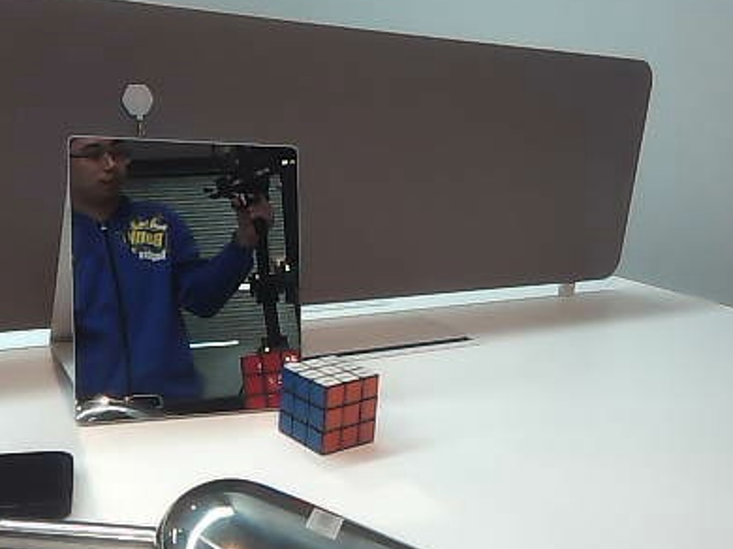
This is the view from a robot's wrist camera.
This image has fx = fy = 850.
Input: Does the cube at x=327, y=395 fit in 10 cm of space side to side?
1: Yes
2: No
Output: 1
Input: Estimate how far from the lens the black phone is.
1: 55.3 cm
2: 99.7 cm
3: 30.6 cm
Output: 1
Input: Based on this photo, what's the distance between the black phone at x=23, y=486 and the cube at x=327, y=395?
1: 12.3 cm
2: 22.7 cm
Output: 2
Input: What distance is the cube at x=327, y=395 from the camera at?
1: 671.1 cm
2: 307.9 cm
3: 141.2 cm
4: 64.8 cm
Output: 4
